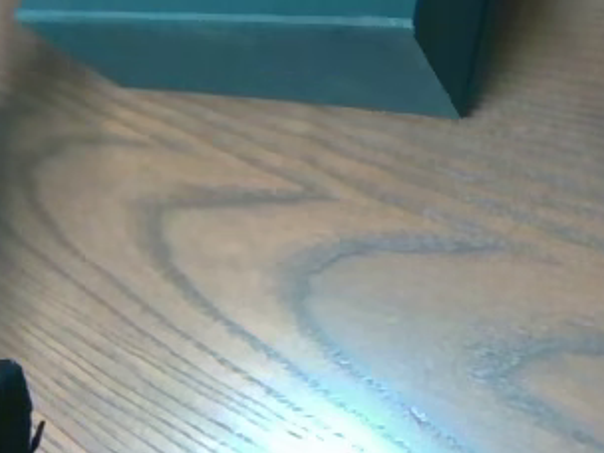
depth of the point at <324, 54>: 24.6 centimetres
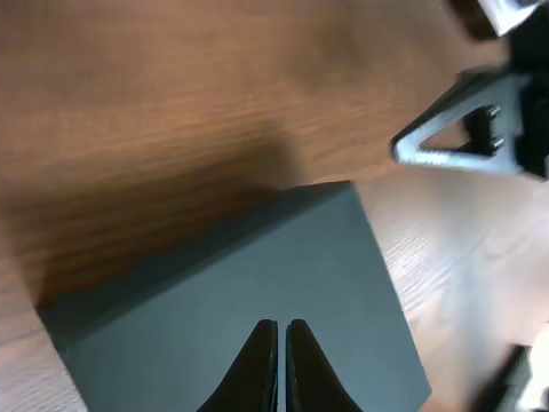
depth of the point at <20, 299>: 21.4 centimetres
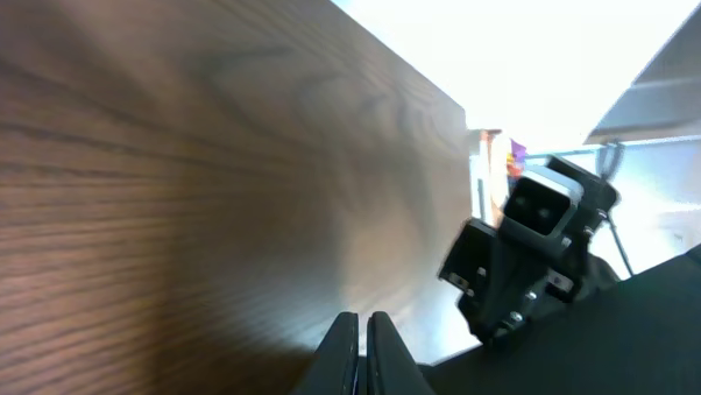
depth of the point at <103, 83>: 16.5 centimetres
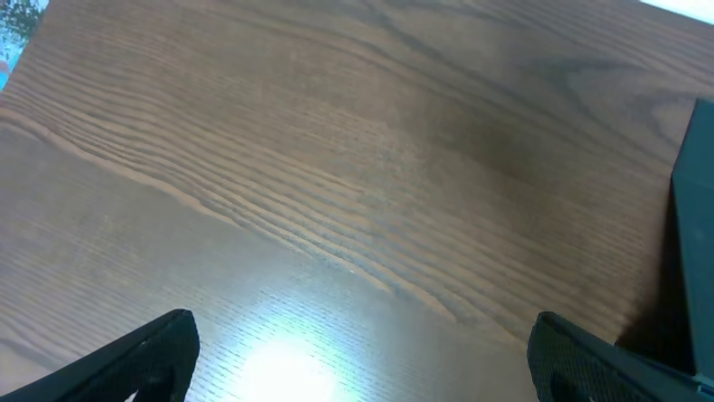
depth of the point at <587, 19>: 35.6 centimetres
